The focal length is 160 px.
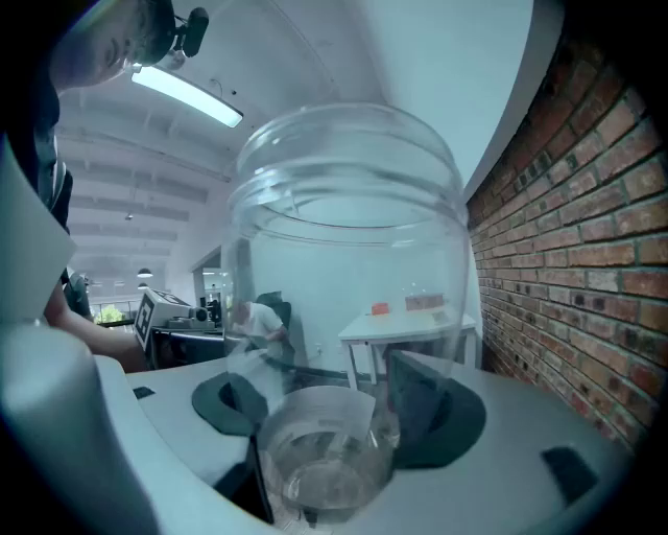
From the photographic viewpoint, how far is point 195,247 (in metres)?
3.151

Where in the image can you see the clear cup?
(346, 260)

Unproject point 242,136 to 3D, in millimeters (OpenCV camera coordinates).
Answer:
(-1450, -2089, 1839)

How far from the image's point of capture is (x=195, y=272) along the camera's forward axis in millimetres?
3617

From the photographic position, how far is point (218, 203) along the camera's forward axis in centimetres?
262.7

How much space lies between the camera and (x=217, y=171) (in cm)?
230.1

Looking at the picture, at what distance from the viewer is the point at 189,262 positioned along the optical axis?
340.1cm

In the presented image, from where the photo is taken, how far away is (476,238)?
0.828 m

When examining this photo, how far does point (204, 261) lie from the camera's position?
10.555ft

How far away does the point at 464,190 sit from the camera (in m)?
0.598

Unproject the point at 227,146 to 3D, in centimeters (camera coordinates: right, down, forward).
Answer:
(-178.2, -202.1, 191.8)

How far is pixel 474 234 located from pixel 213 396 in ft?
4.295
